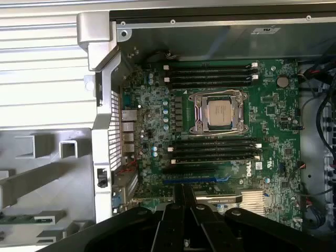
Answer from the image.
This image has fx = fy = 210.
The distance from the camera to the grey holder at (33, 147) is 33 centimetres.
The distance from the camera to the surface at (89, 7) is 37 centimetres.
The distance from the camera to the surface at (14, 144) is 37 centimetres.
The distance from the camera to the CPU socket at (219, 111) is 35 centimetres.
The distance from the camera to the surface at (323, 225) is 36 centimetres.
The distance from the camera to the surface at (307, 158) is 36 centimetres.
